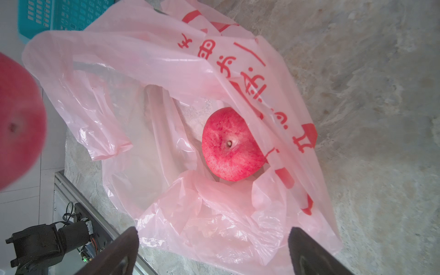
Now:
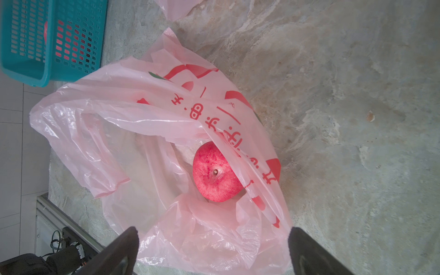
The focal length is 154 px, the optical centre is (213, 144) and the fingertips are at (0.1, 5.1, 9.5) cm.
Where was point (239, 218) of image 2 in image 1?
[256, 202]
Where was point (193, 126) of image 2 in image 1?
[200, 72]
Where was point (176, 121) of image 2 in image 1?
[179, 60]
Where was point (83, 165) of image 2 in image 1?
[79, 115]
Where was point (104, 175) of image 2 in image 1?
[102, 131]
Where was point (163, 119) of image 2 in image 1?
[164, 56]
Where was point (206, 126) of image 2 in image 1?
[217, 69]
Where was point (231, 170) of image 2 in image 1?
[248, 139]
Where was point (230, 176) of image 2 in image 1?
[247, 148]
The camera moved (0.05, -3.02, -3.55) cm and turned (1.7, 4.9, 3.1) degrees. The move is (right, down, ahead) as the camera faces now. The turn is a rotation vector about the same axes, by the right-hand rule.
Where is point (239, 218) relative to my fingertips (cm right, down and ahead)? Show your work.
In image 1: (256, 202)
Lens distortion: small, but non-square pixels can throw off triangulation
Depth by eye: about 19.0 cm
Right of the camera: about 3.2 cm
Down from the camera: about 8.5 cm
From the fingertips = (right, down, depth) - fingertips = (3.2, 8.5, 19.0) - (0.1, 5.1, 9.5) = (3.1, 3.4, 9.5) cm
Would the fingertips close on that exact spot? no
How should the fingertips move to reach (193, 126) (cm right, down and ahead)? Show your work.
In image 1: (200, 72)
Lens distortion: small
Without the rotation = (200, 72) rotated by (-1.7, -4.9, -3.1) degrees = (183, 78)
Disparity in y = 78 - 126 = -48 px
Pixels from centre = 78 - 144 = -66 px
Depth = (focal length * move down - pixels from centre * move ahead) / disparity = (154 * (-3.02) - (-66) * (-3.55)) / (-48) = (-465.08 - 234.3) / (-48) = -699.38 / (-48) = 14.6 cm
Right of the camera = (x - centre x) * depth / focal length = (193 - 213) * 14.6 / 154 = -1.9 cm
Down from the camera = (y - centre y) * depth / focal length = (126 - 144) * 14.6 / 154 = -1.7 cm
From the fingertips = (right, down, depth) - fingertips = (-1.9, -1.7, 14.6) - (0.1, 5.1, 9.5) = (-2.0, -6.8, 5.1) cm
Would the fingertips close on that exact spot? no
